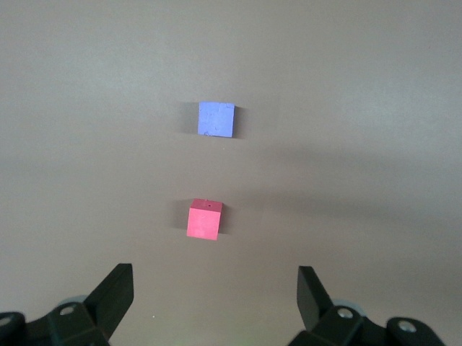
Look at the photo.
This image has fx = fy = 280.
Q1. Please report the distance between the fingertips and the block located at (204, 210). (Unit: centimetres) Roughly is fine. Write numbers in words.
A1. thirty-eight centimetres

